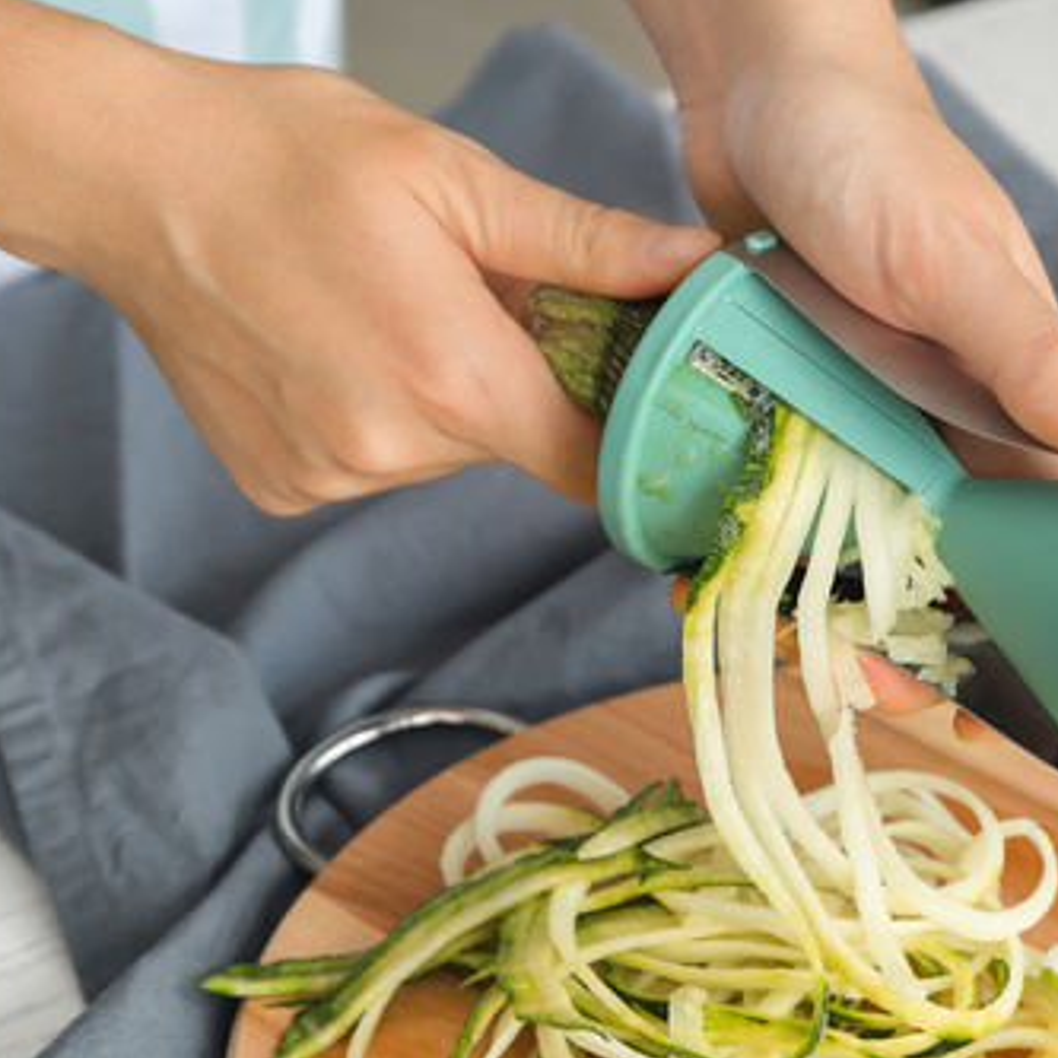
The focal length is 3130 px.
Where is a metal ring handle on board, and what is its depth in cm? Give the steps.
Position in the image: (347, 748)
Opposite edges: (274, 818), (506, 713)
Size in the image = √((506 - 274)² + (818 - 713)²) = 255 px
Physical size ≈ 5.6 cm
Distance = focal length × physical size / size in the image = 3130 × 5.6 / 255 = 68.7 cm
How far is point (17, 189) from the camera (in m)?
0.60
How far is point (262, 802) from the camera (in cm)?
68.7
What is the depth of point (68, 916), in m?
0.66
